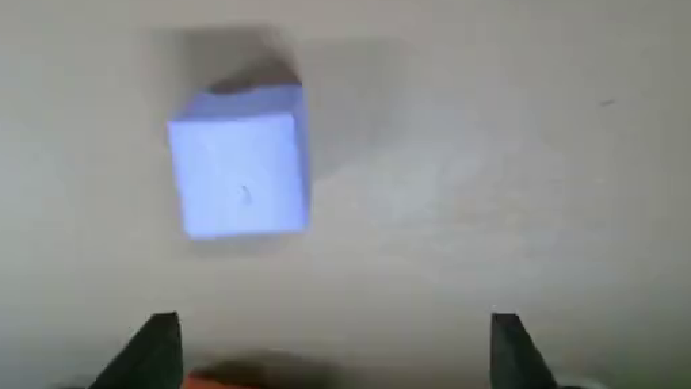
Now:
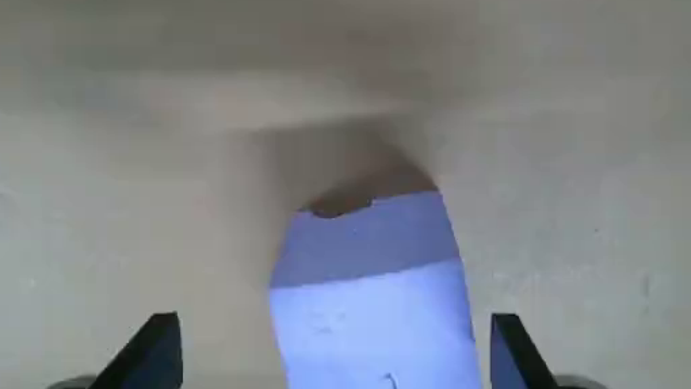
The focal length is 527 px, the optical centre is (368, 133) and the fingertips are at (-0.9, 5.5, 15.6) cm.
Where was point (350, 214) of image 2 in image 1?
[236, 95]
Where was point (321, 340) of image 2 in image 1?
[203, 155]
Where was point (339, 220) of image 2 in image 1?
[228, 97]
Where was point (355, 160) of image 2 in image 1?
[243, 58]
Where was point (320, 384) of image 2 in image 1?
[201, 182]
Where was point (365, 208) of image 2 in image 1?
[247, 92]
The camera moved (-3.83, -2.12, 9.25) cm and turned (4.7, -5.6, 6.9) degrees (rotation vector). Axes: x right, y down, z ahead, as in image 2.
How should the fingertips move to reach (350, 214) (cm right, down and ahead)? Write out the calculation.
Same point in image 1: (236, 95)
Lens distortion: small
Corrected for the turn = (236, 95) rotated by (-4.7, 5.6, -6.9) degrees = (289, 151)
Shift in y = 151 - 214 = -63 px
Pixels from centre = 151 - 133 = 18 px
Depth = (focal length * move down - pixels from centre * move ahead) / shift = (527 * (-2.12) - 18 * 9.25) / (-63) = (-1117.24 - 166.5) / (-63) = -1283.74 / (-63) = 20.4 cm
Right of the camera = (x - centre x) * depth / focal length = (350 - 368) * 20.4 / 527 = -0.7 cm
Down from the camera = (y - centre y) * depth / focal length = (214 - 133) * 20.4 / 527 = 3.1 cm
From the fingertips = (right, down, depth) - fingertips = (-0.7, 3.1, 20.4) - (-0.9, 5.5, 15.6) = (0.2, -2.4, 4.8) cm
Is that point where the fingertips would close? no
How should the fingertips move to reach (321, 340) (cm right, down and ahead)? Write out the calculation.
Same point in image 1: (203, 155)
Lens distortion: small
Corrected for the turn = (203, 155) rotated by (-4.7, 5.6, -6.9) degrees = (263, 214)
Shift in y = 214 - 340 = -126 px
Pixels from centre = 214 - 133 = 81 px
Depth = (focal length * move down - pixels from centre * move ahead) / shift = (527 * (-2.12) - 81 * 9.25) / (-126) = (-1117.24 - 749.25) / (-126) = -1866.49 / (-126) = 14.8 cm
Right of the camera = (x - centre x) * depth / focal length = (321 - 368) * 14.8 / 527 = -1.3 cm
Down from the camera = (y - centre y) * depth / focal length = (340 - 133) * 14.8 / 527 = 5.8 cm
From the fingertips = (right, down, depth) - fingertips = (-1.3, 5.8, 14.8) - (-0.9, 5.5, 15.6) = (-0.4, 0.3, -0.8) cm
Is that point where the fingertips would close? yes
